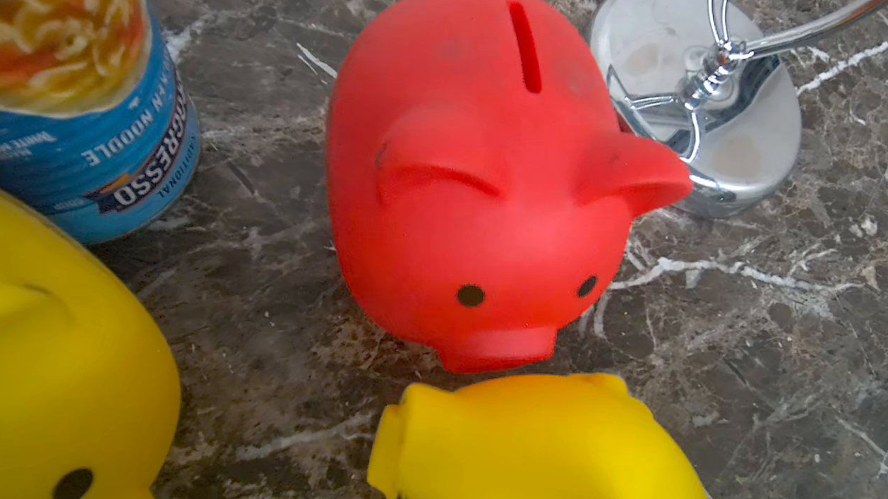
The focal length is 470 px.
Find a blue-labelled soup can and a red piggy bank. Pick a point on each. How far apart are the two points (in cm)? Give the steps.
Blue-labelled soup can: pixel (6, 39), depth ≈ 10.2 cm
Red piggy bank: pixel (465, 169), depth ≈ 10.4 cm
Gap across the image ≈ 10.3 cm
Depth gap = 10.4 − 10.2 = 0.2 cm
Straight-line distance = √(gap across the image² + depth gap²) = √(10.3² + 0.2²) = 10.3 cm
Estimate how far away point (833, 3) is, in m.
0.383
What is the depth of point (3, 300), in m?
0.075
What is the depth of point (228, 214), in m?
0.192
